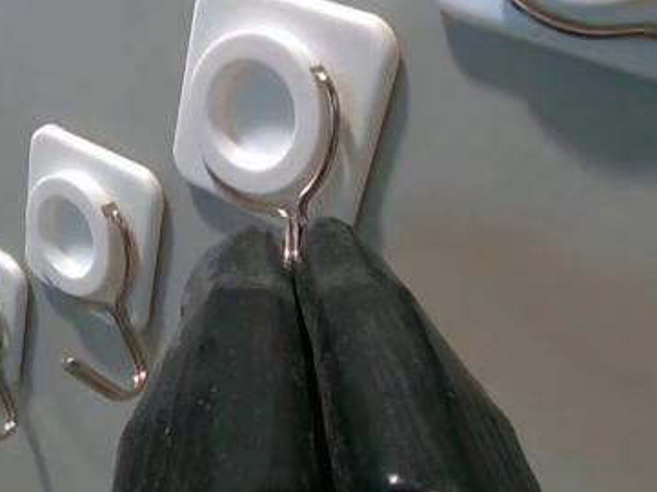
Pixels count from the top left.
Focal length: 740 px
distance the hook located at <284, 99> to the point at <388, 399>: 0.07 metres
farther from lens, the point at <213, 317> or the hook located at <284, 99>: The hook located at <284, 99>
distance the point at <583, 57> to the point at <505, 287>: 0.04 metres
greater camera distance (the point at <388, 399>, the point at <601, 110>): The point at <601, 110>
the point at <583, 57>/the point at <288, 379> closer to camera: The point at <288, 379>
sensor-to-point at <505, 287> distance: 0.12 metres
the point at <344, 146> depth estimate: 0.12 metres
